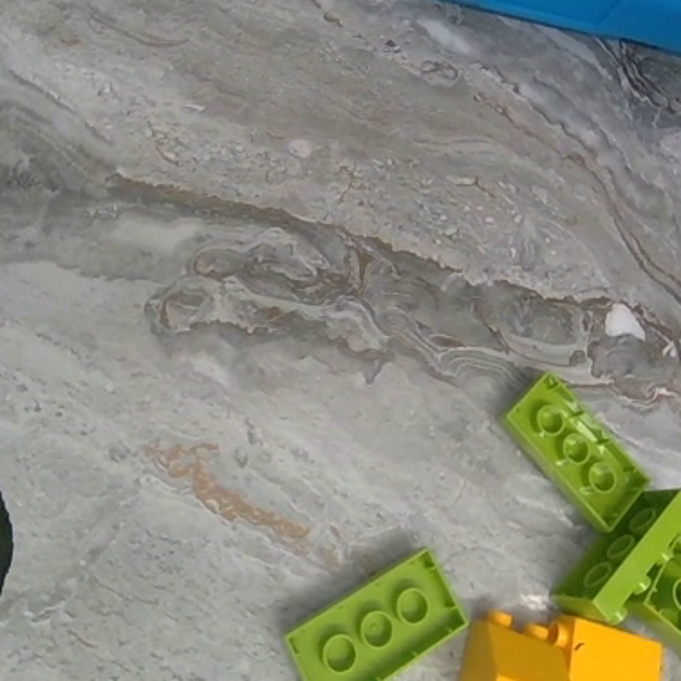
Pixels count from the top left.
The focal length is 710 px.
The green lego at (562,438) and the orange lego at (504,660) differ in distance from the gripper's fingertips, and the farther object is the green lego.
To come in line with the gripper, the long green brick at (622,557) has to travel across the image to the left.
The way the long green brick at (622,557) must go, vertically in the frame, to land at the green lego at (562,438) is up.
